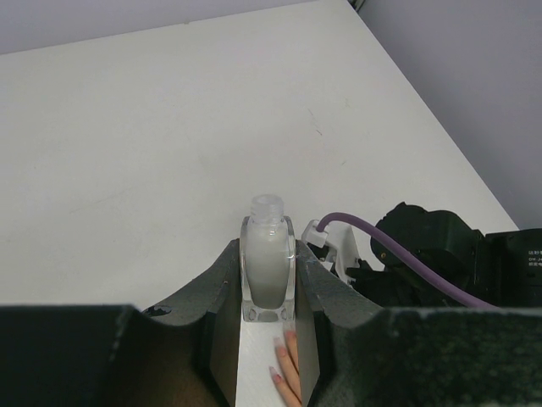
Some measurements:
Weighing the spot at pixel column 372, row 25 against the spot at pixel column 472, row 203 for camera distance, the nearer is the spot at pixel column 472, row 203.
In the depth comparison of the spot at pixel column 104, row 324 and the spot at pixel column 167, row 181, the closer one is the spot at pixel column 104, row 324.
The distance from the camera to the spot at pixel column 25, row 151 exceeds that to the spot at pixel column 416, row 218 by 16.1cm.
